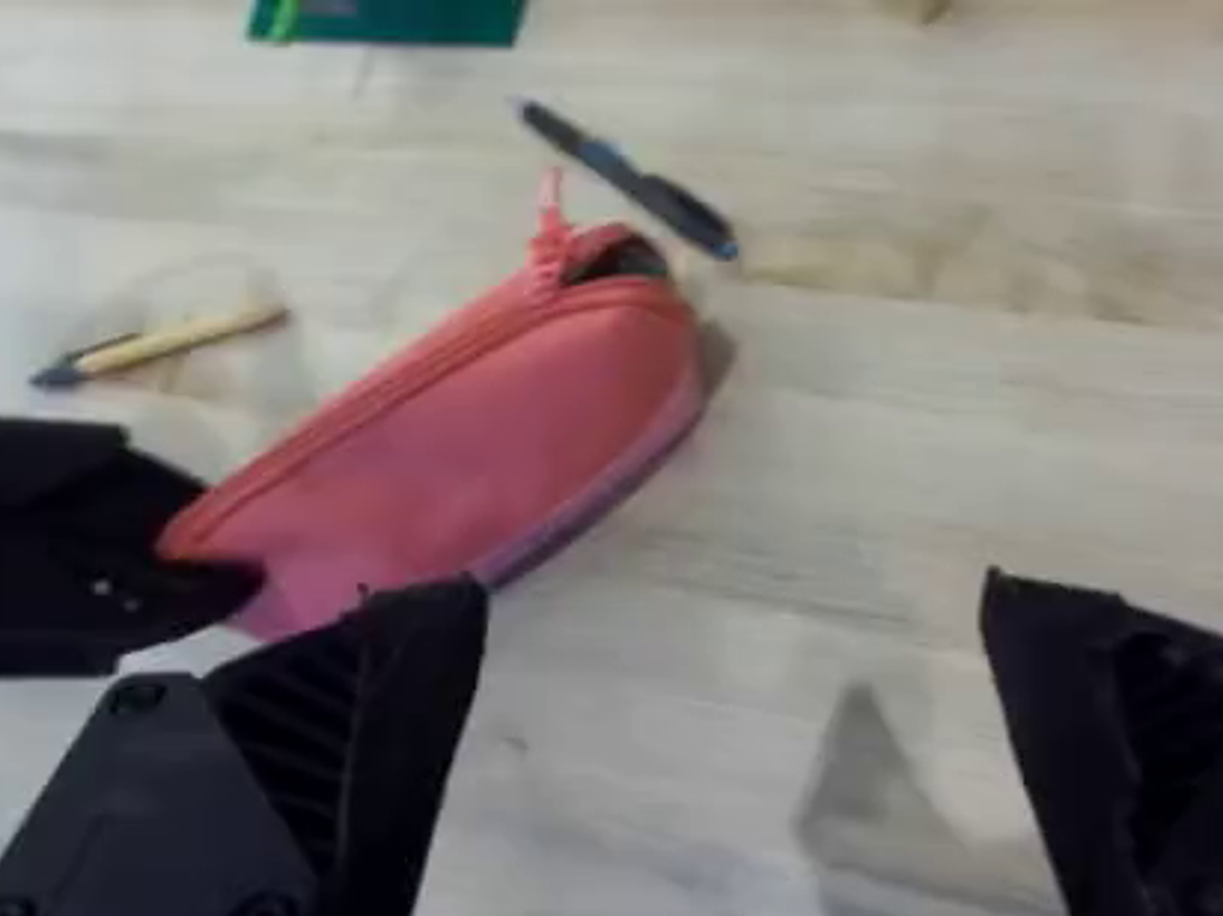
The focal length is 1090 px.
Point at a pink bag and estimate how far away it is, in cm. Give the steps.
Pixel: (486, 444)
Edges: (256, 635), (664, 269)
Span in pixels = sqrt((664 - 256)**2 + (635 - 269)**2) = 548 px
Actual span ~ 21.3 cm
Distance = focal length * actual span / span in pixels = 1090 * 21.3 / 548 = 42.4 cm
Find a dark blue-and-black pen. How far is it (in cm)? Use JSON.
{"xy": [650, 191], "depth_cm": 48.4}
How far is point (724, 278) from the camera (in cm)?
47.1
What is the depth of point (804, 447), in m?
0.443
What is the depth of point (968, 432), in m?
0.427
